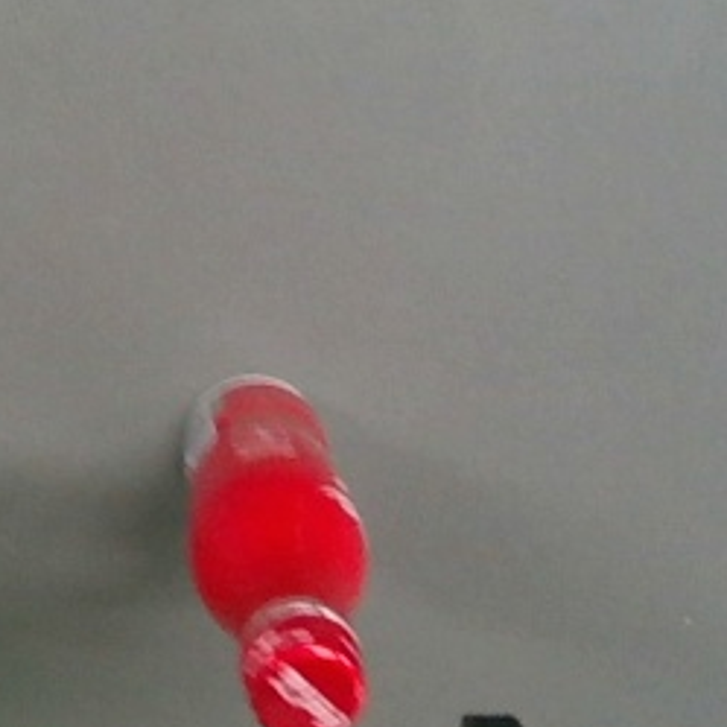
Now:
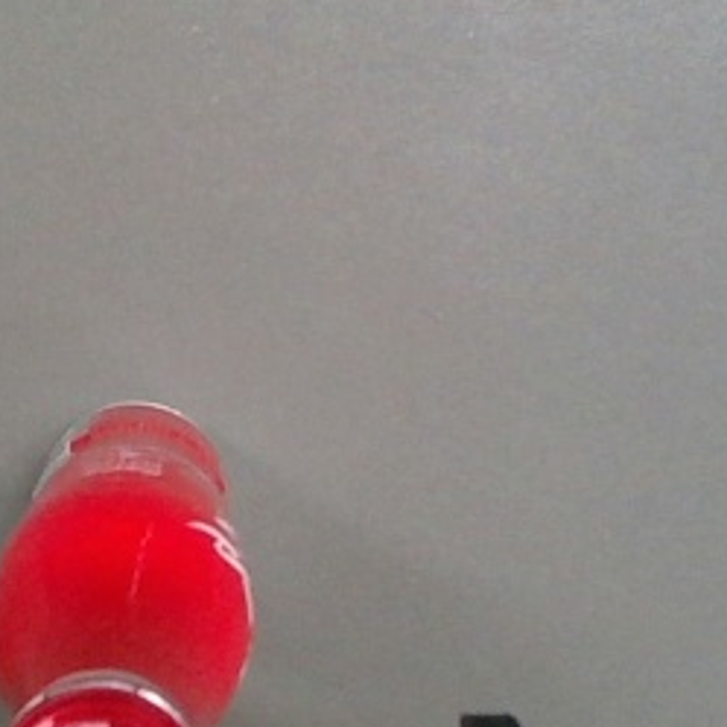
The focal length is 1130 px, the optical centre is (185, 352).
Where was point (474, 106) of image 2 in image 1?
[493, 133]
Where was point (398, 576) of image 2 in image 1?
[455, 489]
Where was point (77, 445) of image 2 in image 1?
[220, 424]
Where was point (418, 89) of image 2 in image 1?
[449, 123]
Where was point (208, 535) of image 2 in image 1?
[333, 496]
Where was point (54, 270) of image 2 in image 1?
[181, 285]
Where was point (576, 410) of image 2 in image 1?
[584, 355]
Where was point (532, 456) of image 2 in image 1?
[552, 392]
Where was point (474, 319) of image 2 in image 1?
[502, 294]
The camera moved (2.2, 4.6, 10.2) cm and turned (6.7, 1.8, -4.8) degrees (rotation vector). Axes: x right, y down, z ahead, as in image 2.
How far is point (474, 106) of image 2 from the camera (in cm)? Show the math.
Same point in image 1: (493, 133)
Lens distortion: small
Without the rotation = (493, 133) rotated by (-6.7, -1.8, 4.8) degrees = (462, 293)
Disparity in y = 293 - 106 = 187 px
Pixels from centre = 293 - 352 = -59 px
Depth = (focal length · move down - pixels from centre · move ahead) / disparity = (1130 · 4.6 - (-59) · 10.2) / 187 = (5198 - (-601.8)) / 187 = 5799.8 / 187 = 31.0 cm
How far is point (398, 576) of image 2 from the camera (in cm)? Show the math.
Same point in image 1: (455, 489)
Lens distortion: small
Without the rotation = (455, 489) rotated by (-6.7, -1.8, 4.8) degrees = (405, 645)
Disparity in y = 645 - 576 = 69 px
Pixels from centre = 645 - 352 = 293 px
Depth = (focal length · move down - pixels from centre · move ahead) / disparity = (1130 · 4.6 - 293 · 10.2) / 69 = (5198 - 2988.6) / 69 = 2209.4 / 69 = 32.0 cm
